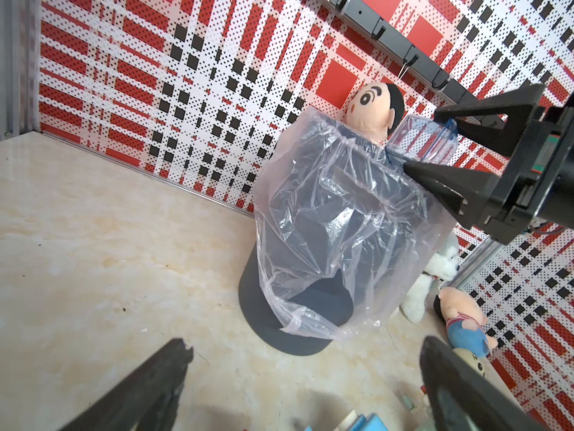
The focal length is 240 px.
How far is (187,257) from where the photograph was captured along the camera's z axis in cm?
42.1

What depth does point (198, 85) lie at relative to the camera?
0.510 meters

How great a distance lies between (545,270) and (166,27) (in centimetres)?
105.2

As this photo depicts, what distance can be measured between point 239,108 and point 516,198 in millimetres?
506

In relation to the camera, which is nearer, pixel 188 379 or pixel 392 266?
pixel 392 266

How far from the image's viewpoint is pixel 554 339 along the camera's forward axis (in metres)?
0.562

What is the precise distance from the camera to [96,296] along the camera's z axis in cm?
31.2

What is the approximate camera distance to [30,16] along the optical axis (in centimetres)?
42.5

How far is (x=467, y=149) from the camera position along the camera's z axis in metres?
0.604

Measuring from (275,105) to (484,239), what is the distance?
2.514 feet

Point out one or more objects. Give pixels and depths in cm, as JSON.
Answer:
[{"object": "tray", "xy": [421, 139], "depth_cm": 23.0}]

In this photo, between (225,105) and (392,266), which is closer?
(392,266)

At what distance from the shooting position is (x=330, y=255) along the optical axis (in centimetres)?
24.4

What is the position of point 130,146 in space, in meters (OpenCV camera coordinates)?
(-0.348, -0.144, 0.565)

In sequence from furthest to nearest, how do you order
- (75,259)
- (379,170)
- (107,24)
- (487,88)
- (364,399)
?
1. (487,88)
2. (107,24)
3. (364,399)
4. (75,259)
5. (379,170)

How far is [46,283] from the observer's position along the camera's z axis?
29.8cm

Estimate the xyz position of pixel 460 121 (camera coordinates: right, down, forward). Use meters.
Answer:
(0.169, -0.085, 0.223)

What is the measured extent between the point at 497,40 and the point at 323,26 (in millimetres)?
375
